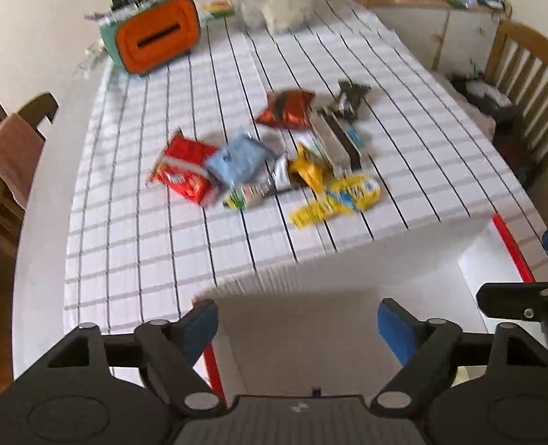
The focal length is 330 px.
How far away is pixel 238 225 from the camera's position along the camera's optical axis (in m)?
0.40

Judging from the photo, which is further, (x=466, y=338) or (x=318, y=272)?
(x=318, y=272)

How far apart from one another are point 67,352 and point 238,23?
2.691 ft

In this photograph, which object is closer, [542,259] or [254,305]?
[254,305]

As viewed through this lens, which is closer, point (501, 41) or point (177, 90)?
point (177, 90)

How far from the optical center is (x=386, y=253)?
27.0 cm

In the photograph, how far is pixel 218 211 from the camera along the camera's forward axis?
1.360 feet

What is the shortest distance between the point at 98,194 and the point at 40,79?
0.84 metres

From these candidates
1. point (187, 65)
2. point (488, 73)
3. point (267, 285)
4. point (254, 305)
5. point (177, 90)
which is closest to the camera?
point (267, 285)

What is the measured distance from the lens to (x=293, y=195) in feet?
1.36

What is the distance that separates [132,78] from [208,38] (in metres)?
0.20

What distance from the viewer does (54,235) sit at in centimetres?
42.1

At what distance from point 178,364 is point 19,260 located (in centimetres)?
50.9

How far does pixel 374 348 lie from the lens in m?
0.30

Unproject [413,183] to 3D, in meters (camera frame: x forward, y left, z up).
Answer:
(0.409, -0.185, 0.052)

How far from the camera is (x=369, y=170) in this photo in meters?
0.43

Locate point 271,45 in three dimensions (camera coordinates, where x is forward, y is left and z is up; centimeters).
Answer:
(63.2, 1.1, 38.0)

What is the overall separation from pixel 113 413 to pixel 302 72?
0.61m

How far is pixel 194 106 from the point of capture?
538 mm

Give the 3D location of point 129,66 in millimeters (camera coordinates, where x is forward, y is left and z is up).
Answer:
(565, 297, 313)

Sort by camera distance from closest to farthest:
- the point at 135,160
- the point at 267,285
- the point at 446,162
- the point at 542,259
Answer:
the point at 267,285, the point at 542,259, the point at 446,162, the point at 135,160

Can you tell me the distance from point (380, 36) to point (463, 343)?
73.8cm

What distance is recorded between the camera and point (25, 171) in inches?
24.30
